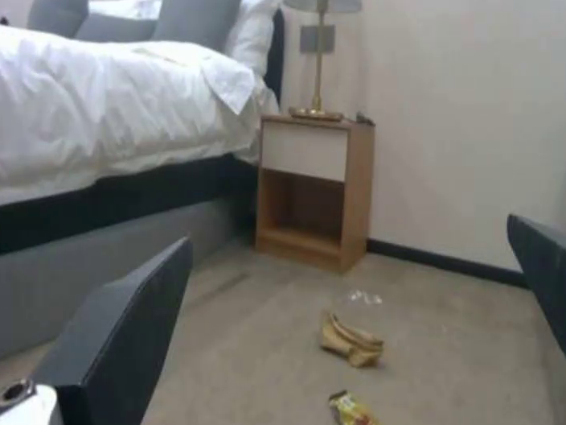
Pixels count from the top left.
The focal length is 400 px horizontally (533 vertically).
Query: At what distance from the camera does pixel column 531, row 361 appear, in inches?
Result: The camera is 40.9 inches from pixel column 531, row 361.
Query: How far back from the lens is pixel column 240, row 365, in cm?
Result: Roughly 97.3 centimeters from the viewpoint.
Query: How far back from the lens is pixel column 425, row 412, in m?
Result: Somewhere near 0.842 meters.
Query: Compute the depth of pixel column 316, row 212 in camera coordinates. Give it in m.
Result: It's about 1.864 meters away.
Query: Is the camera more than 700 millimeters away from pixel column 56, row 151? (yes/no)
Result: yes
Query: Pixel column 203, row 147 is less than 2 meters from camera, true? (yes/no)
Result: yes
